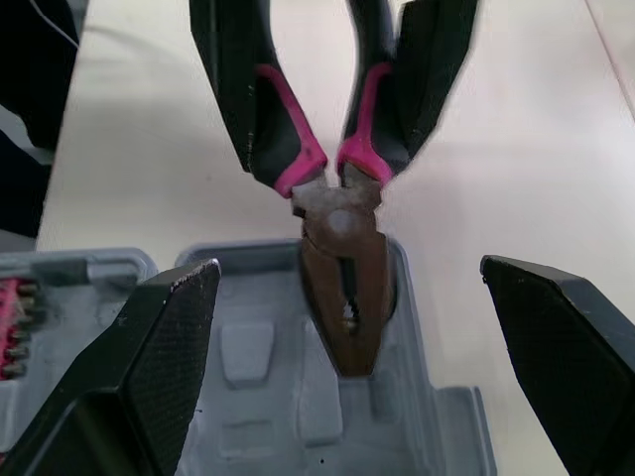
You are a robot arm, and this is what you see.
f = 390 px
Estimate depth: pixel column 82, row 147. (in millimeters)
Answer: 243 mm
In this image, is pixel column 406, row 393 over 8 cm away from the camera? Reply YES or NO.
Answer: YES
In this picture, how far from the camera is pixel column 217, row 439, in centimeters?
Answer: 18.0 cm
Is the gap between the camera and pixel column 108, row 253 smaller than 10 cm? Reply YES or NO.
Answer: NO
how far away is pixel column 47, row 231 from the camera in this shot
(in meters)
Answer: 0.219 m
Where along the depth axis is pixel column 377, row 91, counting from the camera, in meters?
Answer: 0.119 m
